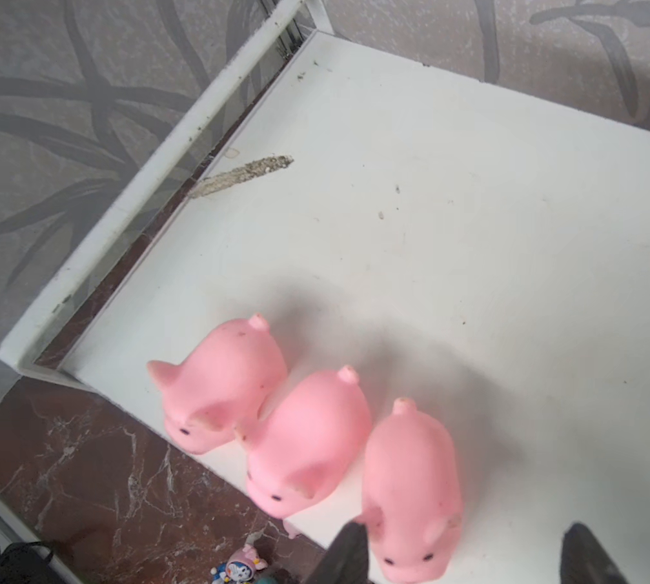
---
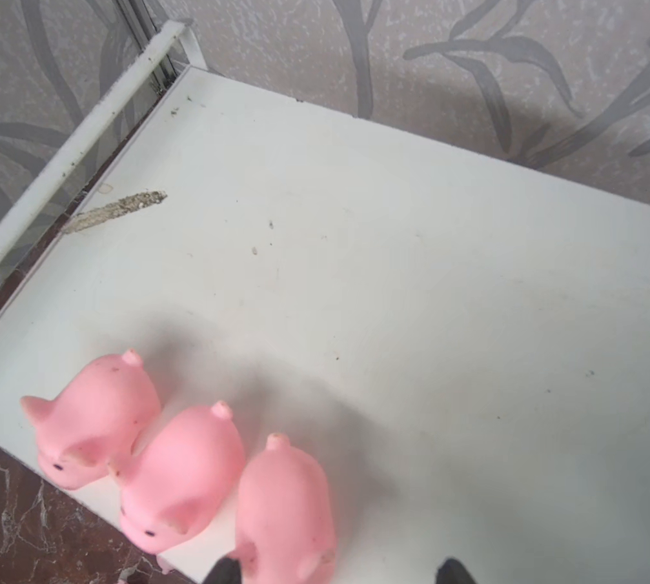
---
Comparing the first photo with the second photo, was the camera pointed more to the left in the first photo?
yes
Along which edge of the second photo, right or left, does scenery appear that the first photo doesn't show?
right
